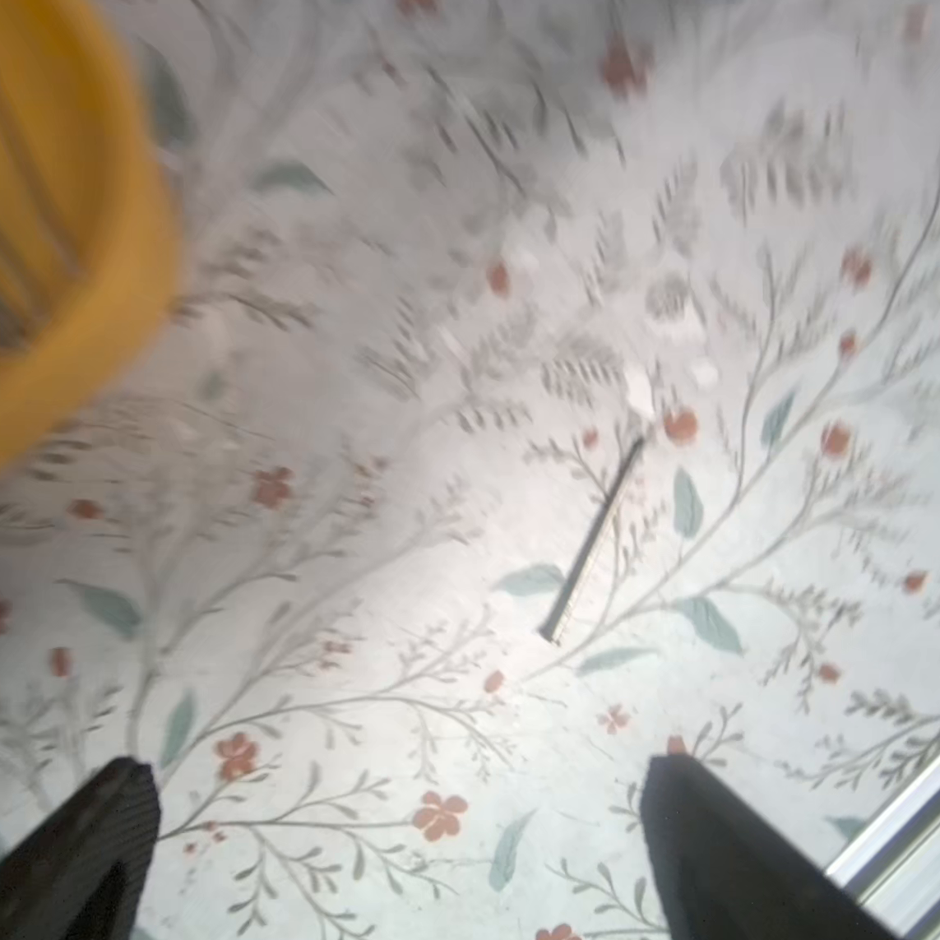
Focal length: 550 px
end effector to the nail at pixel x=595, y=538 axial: 10.1 cm
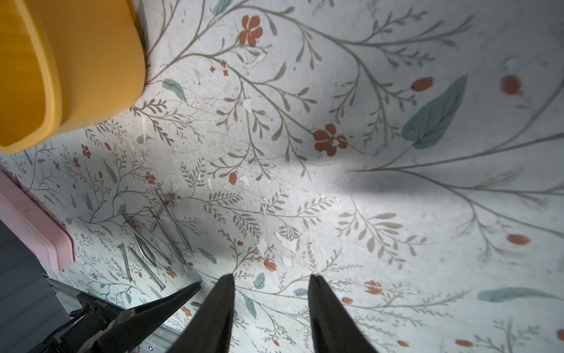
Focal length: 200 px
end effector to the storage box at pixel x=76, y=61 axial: 6.0 cm
